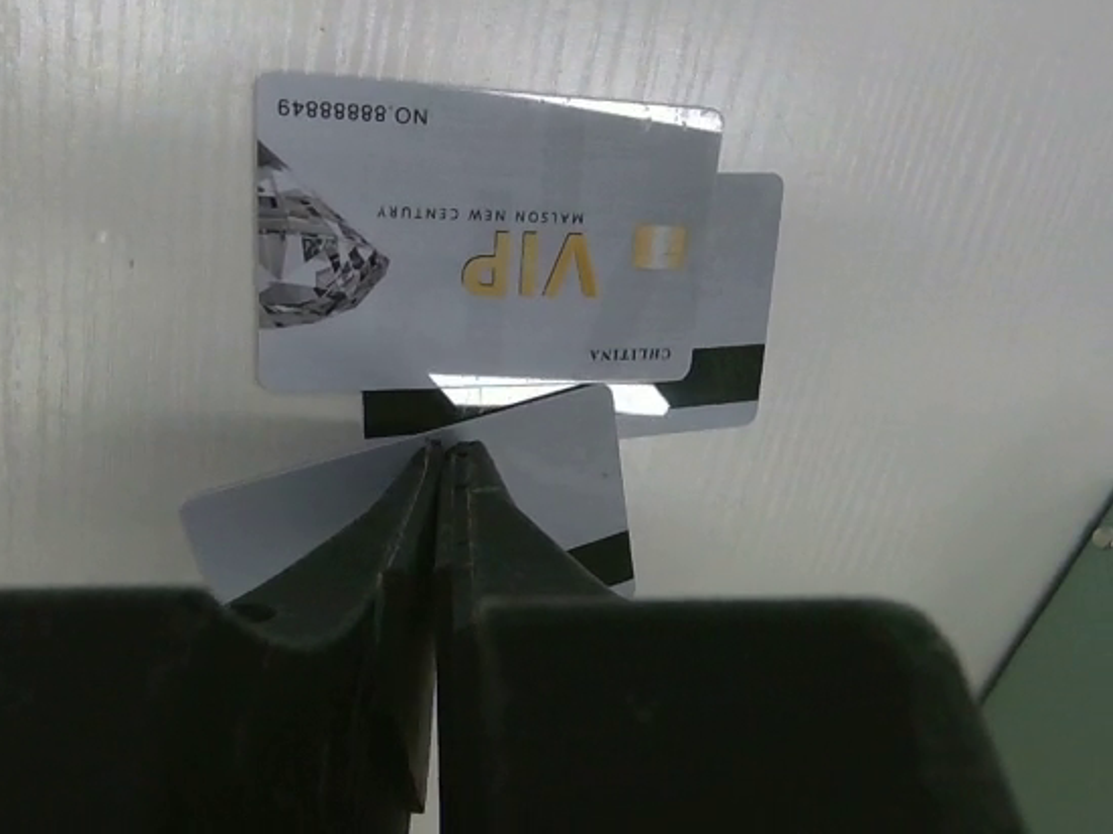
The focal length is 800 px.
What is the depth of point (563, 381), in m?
0.155
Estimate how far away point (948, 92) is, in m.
0.161
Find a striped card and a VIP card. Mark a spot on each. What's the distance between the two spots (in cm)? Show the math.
Striped card: pixel (525, 470), depth: about 15.8 cm
VIP card: pixel (484, 237), depth: about 14.2 cm
Gap in the image plane: about 4.5 cm
Depth gap = 15.8 - 14.2 = 1.6 cm
Distance = sqrt(gap in the image plane^2 + depth gap^2) = sqrt(4.5^2 + 1.6^2) = 4.8 cm
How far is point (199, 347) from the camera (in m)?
0.134
